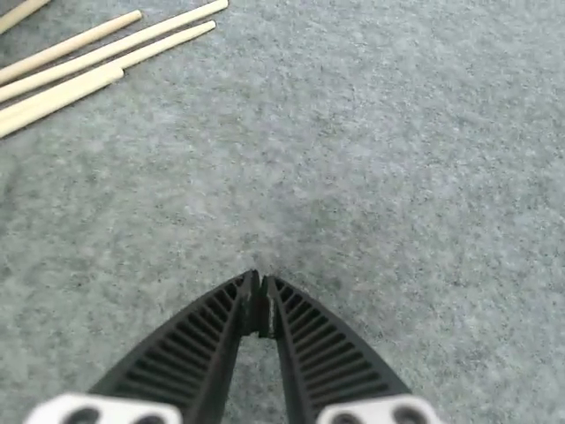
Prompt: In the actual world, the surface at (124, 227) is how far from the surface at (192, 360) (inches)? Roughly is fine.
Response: Straight line: 4 inches.

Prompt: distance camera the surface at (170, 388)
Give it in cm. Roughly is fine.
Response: About 8 centimetres from the camera.

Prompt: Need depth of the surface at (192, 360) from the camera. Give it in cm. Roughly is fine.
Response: Depth: 9 centimetres.

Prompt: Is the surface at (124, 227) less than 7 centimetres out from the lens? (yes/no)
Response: no

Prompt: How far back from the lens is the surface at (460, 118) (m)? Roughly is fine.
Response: Somewhere near 0.25 metres.

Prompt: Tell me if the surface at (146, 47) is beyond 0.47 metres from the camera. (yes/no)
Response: no

